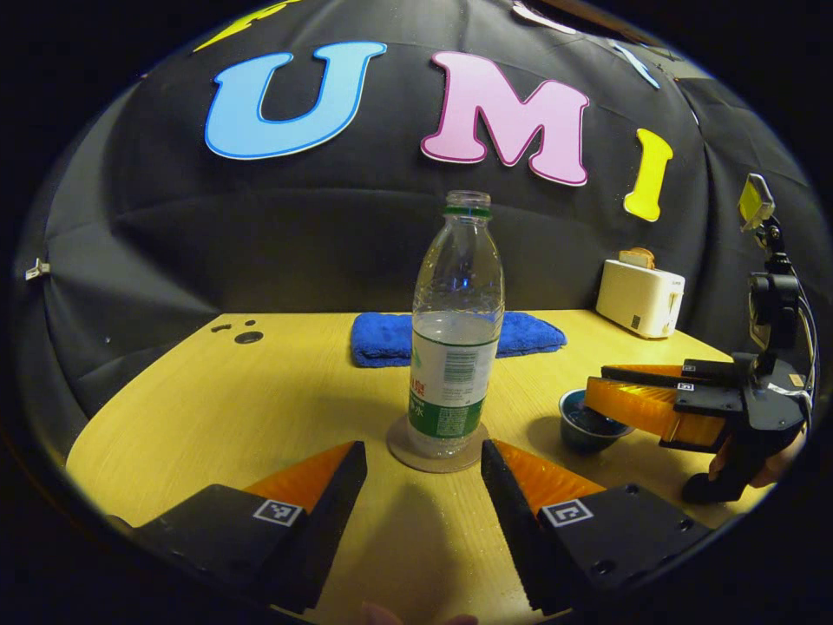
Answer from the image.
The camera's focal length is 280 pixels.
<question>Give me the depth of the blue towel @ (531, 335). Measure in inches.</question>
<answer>17.0 in</answer>
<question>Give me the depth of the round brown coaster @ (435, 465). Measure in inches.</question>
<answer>8.0 in</answer>
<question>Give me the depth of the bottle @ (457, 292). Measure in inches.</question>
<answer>6.2 in</answer>
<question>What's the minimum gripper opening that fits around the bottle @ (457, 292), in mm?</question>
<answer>55 mm</answer>
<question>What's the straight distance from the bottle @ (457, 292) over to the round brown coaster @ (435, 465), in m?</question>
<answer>0.164 m</answer>
